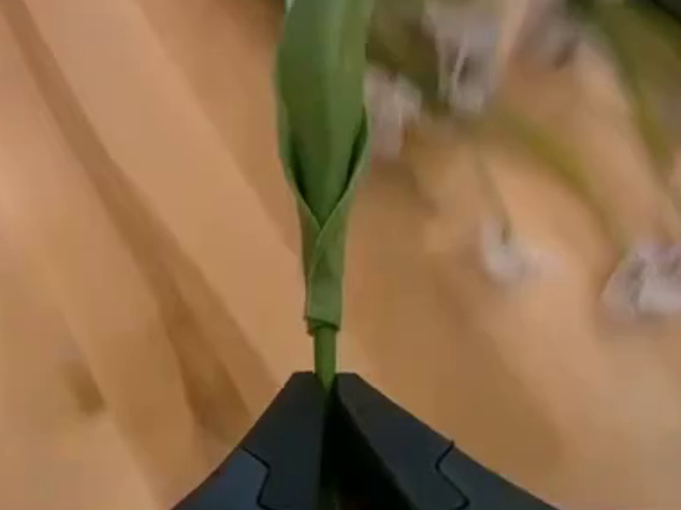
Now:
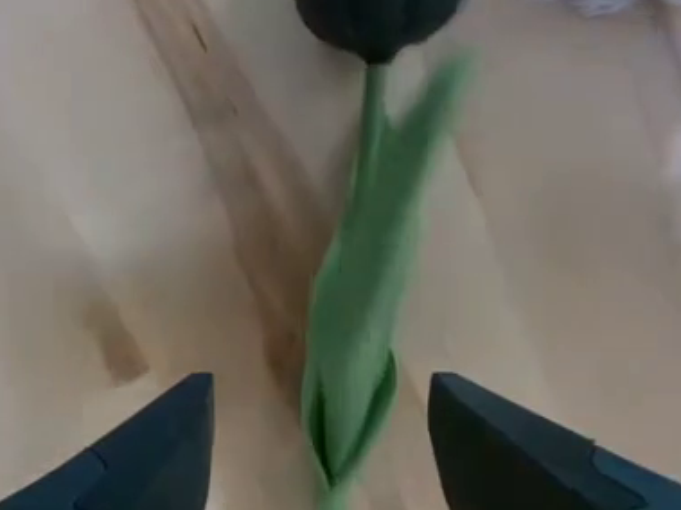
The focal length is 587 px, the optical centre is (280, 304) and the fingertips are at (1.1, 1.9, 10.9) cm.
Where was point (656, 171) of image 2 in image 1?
[419, 248]
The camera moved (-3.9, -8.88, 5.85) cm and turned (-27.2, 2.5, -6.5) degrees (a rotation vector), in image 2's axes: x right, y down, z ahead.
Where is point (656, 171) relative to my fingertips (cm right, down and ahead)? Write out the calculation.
Same point in image 1: (419, 248)
Lens distortion: small
With the camera's turn undone = (419, 248) rotated by (27.2, -2.5, 6.5) degrees = (437, -50)
Parallax in y = -50 − 171 = -221 px
Pixels from centre = -50 − 304 = -354 px
Depth = (focal length × move down − pixels from centre × move ahead) / parallax = (587 × (-8.88) − (-354) × 5.85) / (-221) = (-5212.56 − (-2070.9)) / (-221) = -3141.66 / (-221) = 14.2 cm
Right of the camera = (x − centre x) × depth / focal length = (656 − 280) × 14.2 / 587 = 9.1 cm
Down from the camera = (y − centre y) × depth / focal length = (171 − 304) × 14.2 / 587 = -3.2 cm
Offset = (right, down, depth) − fingertips = (9.1, -3.2, 14.2) − (1.1, 1.9, 10.9) = (8.0, -5.1, 3.3) cm
Between the fingers? no
